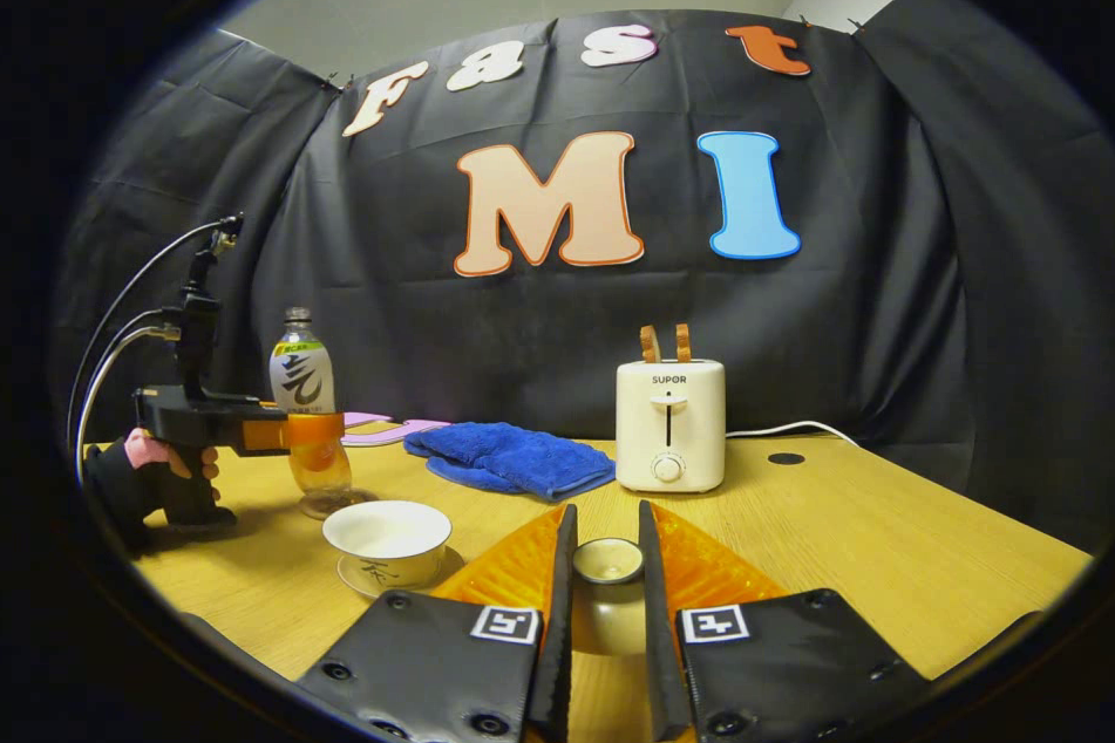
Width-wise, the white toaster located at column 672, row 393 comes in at 12.8 cm.
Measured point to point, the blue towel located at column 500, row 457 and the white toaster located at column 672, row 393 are 26.0 cm apart.
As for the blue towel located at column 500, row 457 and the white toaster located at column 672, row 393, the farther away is the blue towel.
